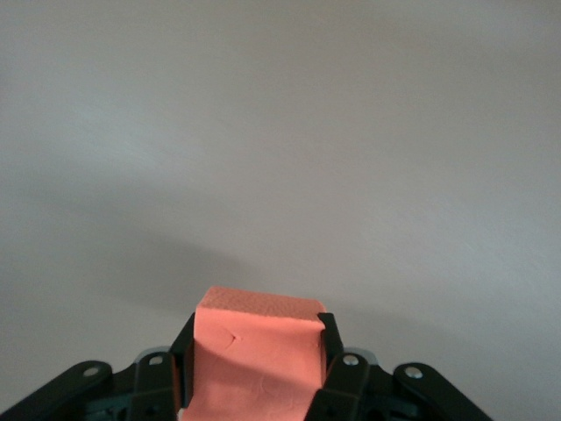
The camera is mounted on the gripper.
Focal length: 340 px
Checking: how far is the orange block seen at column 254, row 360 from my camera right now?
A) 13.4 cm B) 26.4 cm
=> A
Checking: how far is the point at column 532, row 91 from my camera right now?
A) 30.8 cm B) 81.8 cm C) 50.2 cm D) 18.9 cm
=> A
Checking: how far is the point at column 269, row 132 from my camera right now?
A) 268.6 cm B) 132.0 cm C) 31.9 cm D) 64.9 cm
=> C
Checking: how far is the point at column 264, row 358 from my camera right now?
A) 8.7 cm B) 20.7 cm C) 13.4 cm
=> C
